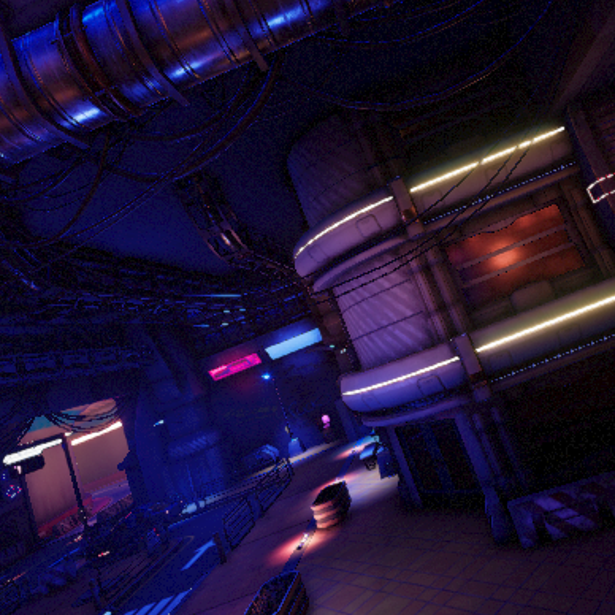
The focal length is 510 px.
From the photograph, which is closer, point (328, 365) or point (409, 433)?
point (409, 433)

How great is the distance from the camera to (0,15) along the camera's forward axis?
796 centimetres

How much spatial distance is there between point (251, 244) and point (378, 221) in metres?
6.61

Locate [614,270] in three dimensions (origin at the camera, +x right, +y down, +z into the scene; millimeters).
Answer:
(8334, -1035, 12920)

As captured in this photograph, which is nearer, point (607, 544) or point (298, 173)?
point (607, 544)

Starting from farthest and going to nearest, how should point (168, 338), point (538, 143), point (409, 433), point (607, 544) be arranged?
1. point (168, 338)
2. point (409, 433)
3. point (538, 143)
4. point (607, 544)

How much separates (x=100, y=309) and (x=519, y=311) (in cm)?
2141

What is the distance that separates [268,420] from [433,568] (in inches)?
1082

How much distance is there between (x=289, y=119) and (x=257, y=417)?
27997mm

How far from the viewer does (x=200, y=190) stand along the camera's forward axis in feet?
55.5

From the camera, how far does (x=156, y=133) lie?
31.4 feet

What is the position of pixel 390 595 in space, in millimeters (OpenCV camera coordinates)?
(1968, 6421, 12228)

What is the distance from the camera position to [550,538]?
37.0ft

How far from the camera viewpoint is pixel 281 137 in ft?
53.6

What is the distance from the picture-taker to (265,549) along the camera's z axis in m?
19.6

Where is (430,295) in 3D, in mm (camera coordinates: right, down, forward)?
(3537, -403, 14208)

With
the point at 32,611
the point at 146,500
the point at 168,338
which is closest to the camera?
the point at 32,611

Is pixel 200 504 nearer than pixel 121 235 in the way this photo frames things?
No

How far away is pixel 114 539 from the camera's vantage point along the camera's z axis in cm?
3004

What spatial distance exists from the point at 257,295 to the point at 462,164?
975 inches

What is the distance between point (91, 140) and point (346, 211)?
7136 mm

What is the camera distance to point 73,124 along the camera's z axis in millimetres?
8662

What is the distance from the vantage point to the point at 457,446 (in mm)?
14854
